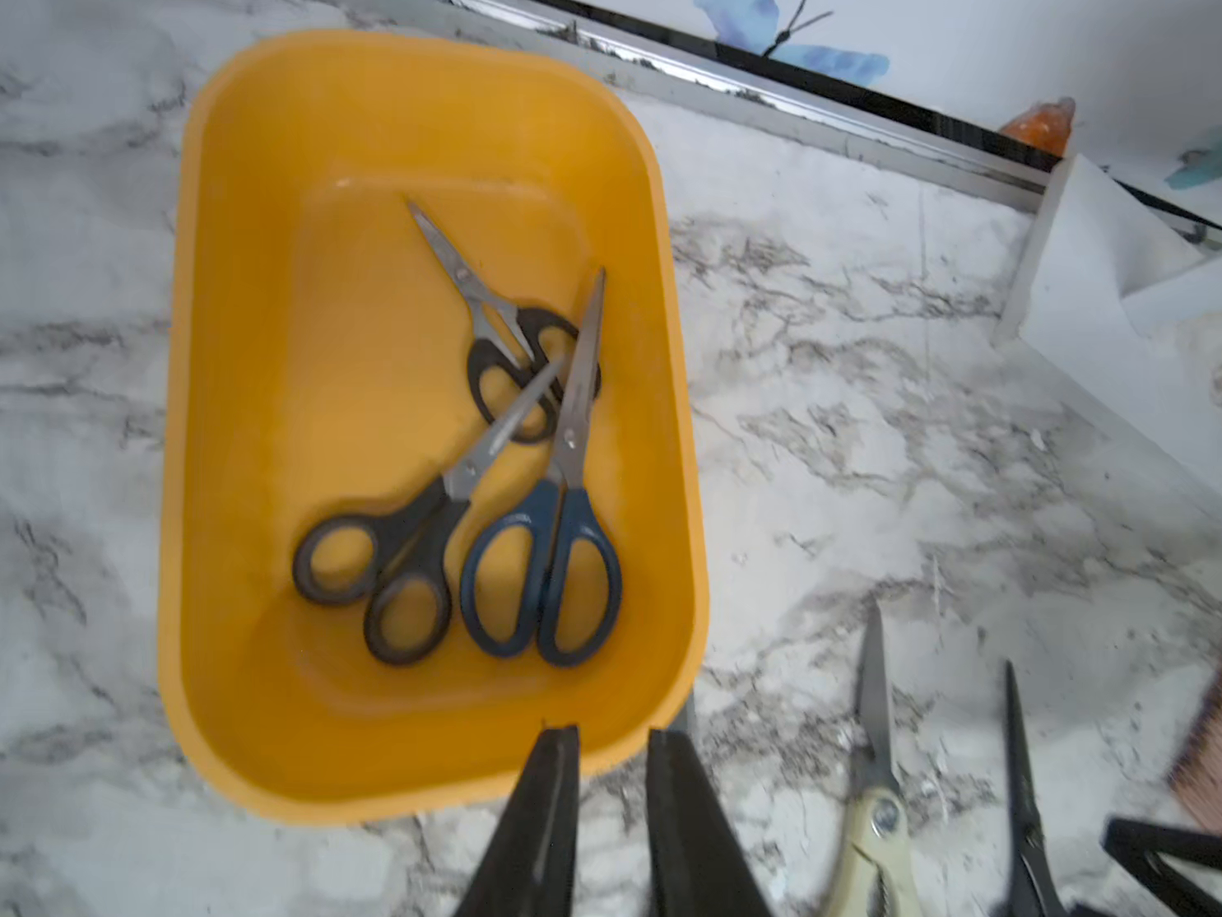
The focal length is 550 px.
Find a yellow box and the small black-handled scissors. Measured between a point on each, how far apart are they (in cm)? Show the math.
Yellow box: at (319, 342), depth ≈ 24.0 cm
Small black-handled scissors: at (528, 321), depth ≈ 26.2 cm
Gap across the image ≈ 8.9 cm
Depth gap = 26.2 - 24.0 = 2.2 cm
Distance = √(gap across the image² + depth gap²) = √(8.9² + 2.2²) = 9.2 cm
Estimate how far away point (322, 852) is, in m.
0.21
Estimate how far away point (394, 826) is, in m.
0.21
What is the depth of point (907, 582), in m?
0.29
